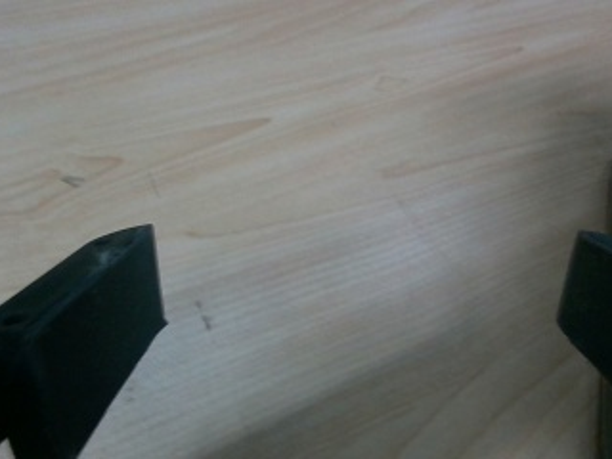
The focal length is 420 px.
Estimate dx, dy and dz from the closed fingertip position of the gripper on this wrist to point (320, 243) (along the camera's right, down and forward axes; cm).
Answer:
(-0.8, -0.2, 5.8)

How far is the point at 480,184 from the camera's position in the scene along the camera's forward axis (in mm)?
193

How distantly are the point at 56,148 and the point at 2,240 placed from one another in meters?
0.05

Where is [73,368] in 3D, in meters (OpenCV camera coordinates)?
(-0.036, 0.022, 0.066)

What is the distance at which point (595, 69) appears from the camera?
9.94 inches

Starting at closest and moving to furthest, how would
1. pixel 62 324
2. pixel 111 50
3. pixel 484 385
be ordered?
pixel 62 324 → pixel 484 385 → pixel 111 50

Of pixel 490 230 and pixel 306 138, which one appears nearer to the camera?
pixel 490 230

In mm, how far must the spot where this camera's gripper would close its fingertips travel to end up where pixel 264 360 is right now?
56

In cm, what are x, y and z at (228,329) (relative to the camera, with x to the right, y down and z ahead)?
(-2.7, 3.6, 14.9)

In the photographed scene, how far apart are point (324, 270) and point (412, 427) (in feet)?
0.21

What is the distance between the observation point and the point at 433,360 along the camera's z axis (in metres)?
0.15

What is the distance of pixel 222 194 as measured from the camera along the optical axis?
182 mm

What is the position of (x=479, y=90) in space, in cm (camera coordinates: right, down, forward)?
(9.9, -7.9, 23.3)

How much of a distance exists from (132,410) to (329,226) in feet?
0.32

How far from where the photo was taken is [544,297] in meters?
0.16

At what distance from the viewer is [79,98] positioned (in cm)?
21.1

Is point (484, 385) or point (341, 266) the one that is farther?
point (341, 266)

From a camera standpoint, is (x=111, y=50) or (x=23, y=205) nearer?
(x=23, y=205)

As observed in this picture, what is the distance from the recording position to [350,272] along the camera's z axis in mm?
164

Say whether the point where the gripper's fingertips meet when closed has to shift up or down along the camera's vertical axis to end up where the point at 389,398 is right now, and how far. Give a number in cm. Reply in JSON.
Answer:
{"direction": "down", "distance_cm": 4.9}

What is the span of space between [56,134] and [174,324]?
4.50 inches

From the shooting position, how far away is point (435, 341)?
0.492 feet

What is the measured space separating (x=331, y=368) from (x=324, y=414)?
0.01m

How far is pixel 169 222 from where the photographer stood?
0.567ft

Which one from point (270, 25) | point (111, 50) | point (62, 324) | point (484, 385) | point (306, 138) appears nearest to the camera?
point (62, 324)

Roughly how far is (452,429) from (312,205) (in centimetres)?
10.0

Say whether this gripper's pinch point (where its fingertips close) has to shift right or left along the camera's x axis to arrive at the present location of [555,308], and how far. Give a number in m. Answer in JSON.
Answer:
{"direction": "right", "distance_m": 0.085}
